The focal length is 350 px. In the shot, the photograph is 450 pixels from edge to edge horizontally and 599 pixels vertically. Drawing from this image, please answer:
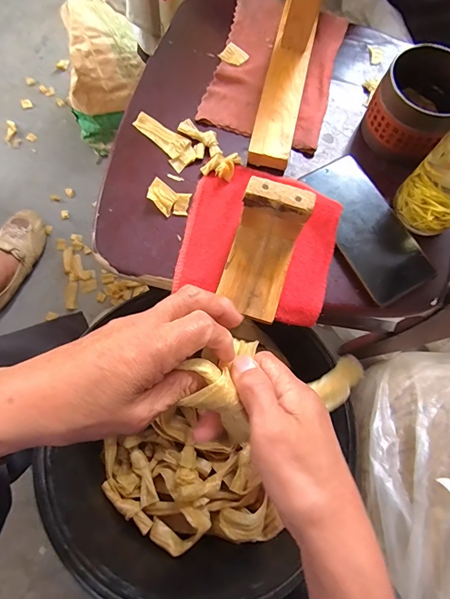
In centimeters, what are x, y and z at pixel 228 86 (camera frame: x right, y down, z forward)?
(0.5, -26.2, 42.2)

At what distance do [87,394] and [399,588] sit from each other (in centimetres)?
52.3

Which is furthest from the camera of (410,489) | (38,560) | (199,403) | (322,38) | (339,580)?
(38,560)

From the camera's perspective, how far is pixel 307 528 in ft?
0.66

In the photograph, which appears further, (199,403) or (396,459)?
(396,459)

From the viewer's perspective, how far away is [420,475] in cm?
50.5

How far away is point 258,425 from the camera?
0.22 metres

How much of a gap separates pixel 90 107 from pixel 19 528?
870 mm

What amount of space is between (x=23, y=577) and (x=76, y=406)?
68.5cm

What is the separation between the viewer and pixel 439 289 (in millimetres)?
368

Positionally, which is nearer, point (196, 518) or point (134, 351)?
point (134, 351)

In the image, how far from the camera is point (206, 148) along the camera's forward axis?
0.40 metres

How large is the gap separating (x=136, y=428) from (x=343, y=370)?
23.6 cm

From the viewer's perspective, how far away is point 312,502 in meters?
0.20

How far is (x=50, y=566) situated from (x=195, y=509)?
0.42 metres

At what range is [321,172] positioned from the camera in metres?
0.39

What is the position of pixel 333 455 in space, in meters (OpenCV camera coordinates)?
(0.067, 0.094, 0.219)

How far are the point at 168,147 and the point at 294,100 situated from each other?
6.18 inches

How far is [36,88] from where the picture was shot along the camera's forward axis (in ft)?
3.12

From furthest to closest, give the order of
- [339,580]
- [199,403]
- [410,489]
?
[410,489] > [199,403] > [339,580]

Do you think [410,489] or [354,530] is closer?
[354,530]

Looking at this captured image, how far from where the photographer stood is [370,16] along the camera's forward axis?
1.946ft

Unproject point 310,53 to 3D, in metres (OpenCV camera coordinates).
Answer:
(0.105, -0.304, 0.419)
